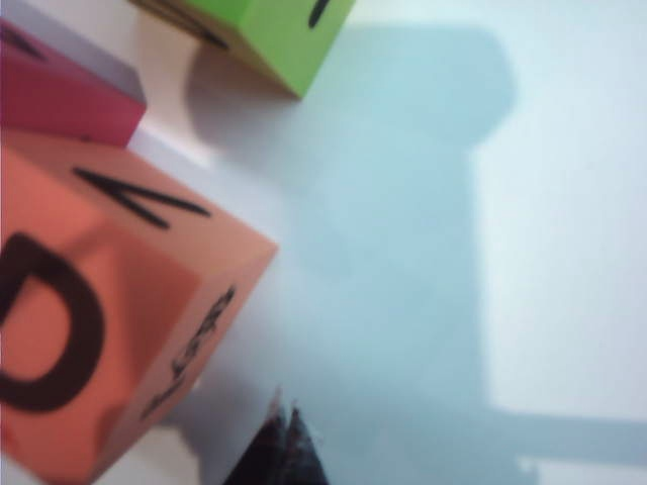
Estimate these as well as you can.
### Point (593, 65) or point (209, 470), farther from camera?
Point (209, 470) is further away.

### As seen in the photo, which lies farther from the camera: point (602, 447) or point (80, 310)?
It's point (602, 447).

### How far from the camera would you say point (577, 352) is (cm)? Roughly is fine.
12 centimeters, roughly.

### So how far away from us is point (301, 87) in this picture (cm)? Roughly is fine.
It's 12 centimeters away.

### Does point (575, 172) sit beyond the 30 centimeters mark from the camera?
No

### If you measured straight from point (577, 352) to point (575, 172) with a ruler, what would you get (cm)? Roughly is fine.
Estimated: 5 centimeters.

